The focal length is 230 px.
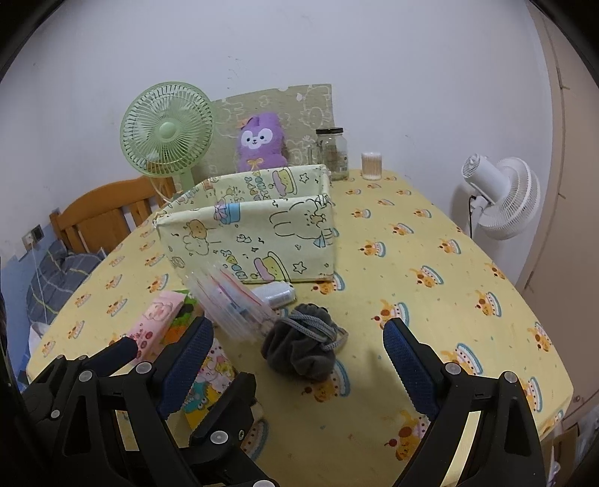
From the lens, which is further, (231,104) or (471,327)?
(231,104)

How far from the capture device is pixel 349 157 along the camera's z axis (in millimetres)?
651

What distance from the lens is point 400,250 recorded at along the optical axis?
28.5cm

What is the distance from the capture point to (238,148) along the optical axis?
1.948 ft

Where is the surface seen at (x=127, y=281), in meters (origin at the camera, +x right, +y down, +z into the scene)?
(-0.274, 0.041, 0.298)

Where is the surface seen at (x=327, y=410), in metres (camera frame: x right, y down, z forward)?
(0.021, 0.108, 0.136)

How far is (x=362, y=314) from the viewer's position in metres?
0.208

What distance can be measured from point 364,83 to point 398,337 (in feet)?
2.325

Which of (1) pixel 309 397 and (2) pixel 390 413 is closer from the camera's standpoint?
(2) pixel 390 413

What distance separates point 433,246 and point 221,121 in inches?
26.12

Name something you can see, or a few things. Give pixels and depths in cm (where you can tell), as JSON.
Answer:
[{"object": "purple plush", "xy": [260, 142], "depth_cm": 55.3}, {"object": "glass jar", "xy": [331, 154]}, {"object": "green desk fan", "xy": [167, 135], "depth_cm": 36.8}, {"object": "cartoon-printed fabric box", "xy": [251, 232], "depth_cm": 22.2}, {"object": "round table", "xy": [431, 244], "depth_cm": 28.9}, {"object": "dark grey drawstring pouch", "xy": [301, 345], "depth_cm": 15.2}]

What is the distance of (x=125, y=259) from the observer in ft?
1.183

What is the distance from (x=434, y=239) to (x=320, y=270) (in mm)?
191

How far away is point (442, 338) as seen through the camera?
167 millimetres

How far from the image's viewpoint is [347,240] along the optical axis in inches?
12.61

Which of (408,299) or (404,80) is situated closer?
(408,299)

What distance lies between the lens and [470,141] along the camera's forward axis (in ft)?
1.869

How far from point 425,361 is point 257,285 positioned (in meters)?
0.210
